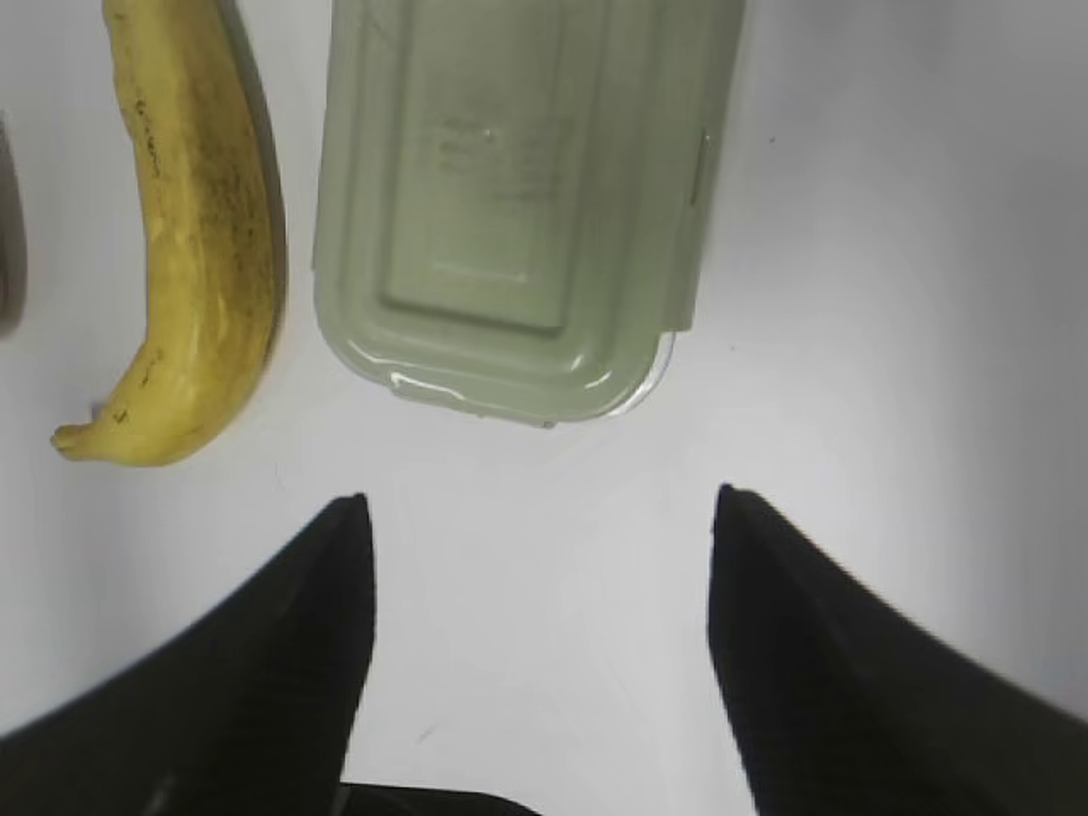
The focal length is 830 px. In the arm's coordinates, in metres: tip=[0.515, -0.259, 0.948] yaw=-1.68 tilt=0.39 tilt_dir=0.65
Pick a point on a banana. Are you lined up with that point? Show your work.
Banana: at (213, 279)
Where the gripper would land: (659, 386)
Gap right in the picture ≈ -0.141 m
Gap up in the picture ≈ 0.034 m
Picture right, in the arm's axes = (cos(yaw), sin(yaw)) = (cos(-1.68), sin(-1.68)) = (-0.109, -0.994)
Picture up, in the arm's axes = (-sin(yaw), cos(yaw)) = (0.994, -0.109)
Move = gap right × picture right + gap up × picture up = -0.141 × (-0.109, -0.994) + 0.034 × (0.994, -0.109) = (0.049, 0.136) m
Goal = tip + move = (0.515, -0.259) + (0.049, 0.136) = (0.564, -0.123) m
Distance to move = √(0.049² + 0.136²) = 0.145 m
Lined up (within 0.02 m)? 0.145 ≥ 0.02, so no
